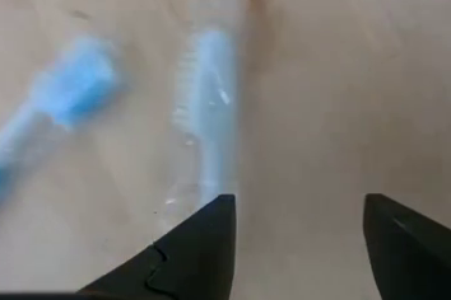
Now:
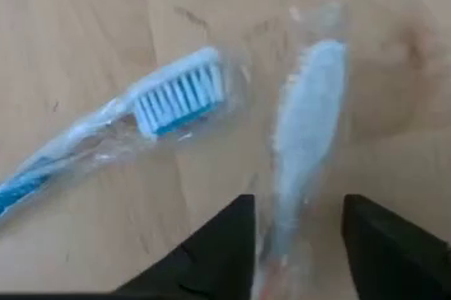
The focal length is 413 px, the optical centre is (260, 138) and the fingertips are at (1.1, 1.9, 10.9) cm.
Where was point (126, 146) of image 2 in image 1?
[52, 138]
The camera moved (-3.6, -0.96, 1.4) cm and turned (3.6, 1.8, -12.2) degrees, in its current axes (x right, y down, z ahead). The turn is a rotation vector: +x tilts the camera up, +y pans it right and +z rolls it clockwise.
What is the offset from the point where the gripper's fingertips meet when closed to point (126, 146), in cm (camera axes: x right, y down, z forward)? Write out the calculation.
Match in image 1: (52, 138)
Lens distortion: small
Without the rotation = (52, 138) rotated by (-3.6, -1.8, 12.2) degrees = (38, 118)
Parallax in x = 38 - 126 = -88 px
Pixels from centre = 38 - 260 = -222 px
Depth = (focal length × move right - pixels from centre × move ahead) / parallax = (413 × (-3.6) - (-222) × 1.4) / (-88) = (-1486.8 - (-310.8)) / (-88) = -1176 / (-88) = 13.4 cm
Right of the camera = (x - centre x) × depth / focal length = (126 - 260) × 13.4 / 413 = -4.3 cm
Down from the camera = (y - centre y) × depth / focal length = (146 - 138) × 13.4 / 413 = 0.3 cm
Offset = (right, down, depth) - fingertips = (-4.3, 0.3, 13.4) - (1.1, 1.9, 10.9) = (-5.4, -1.6, 2.5) cm
Between the fingers? no
